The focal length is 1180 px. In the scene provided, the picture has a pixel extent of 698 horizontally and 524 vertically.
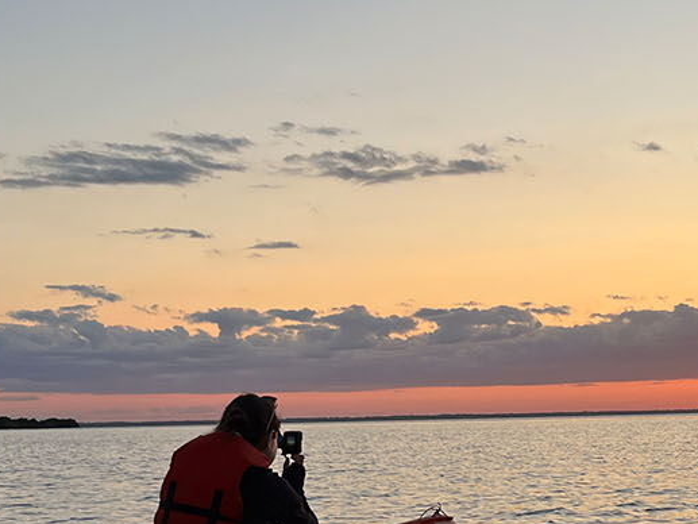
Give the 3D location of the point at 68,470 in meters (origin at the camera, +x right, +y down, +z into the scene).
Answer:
(-13.72, 10.29, 57.51)

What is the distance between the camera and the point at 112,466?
204 feet

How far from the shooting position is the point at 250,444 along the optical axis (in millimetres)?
9114

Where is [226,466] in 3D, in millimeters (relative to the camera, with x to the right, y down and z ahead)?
(-932, 1567, 8897)

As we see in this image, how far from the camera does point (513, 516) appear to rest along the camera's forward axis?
82.3ft

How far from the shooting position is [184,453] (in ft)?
29.9

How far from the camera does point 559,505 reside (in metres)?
28.1

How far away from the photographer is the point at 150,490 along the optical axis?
39.0m

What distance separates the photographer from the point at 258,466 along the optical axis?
8958mm

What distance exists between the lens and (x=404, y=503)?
101ft

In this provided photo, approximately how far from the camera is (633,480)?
39202 mm

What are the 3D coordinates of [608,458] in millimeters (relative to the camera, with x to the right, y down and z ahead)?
(13513, 10289, 60313)
